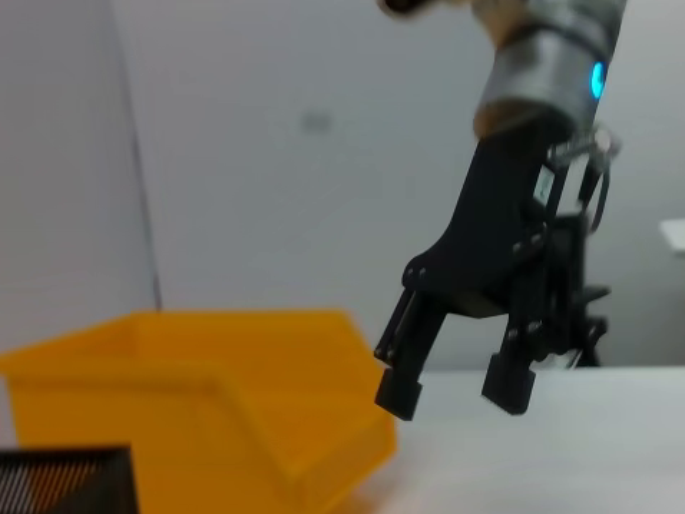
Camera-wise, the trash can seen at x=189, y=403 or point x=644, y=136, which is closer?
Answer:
the trash can seen at x=189, y=403
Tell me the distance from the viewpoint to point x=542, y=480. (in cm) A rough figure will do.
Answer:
about 57cm
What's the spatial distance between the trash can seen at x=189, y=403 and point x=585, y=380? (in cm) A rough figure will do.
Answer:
about 42cm
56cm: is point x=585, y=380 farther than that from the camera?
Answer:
yes
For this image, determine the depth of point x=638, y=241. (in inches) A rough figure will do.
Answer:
about 103in
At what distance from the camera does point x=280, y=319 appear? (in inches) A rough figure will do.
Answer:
about 24in
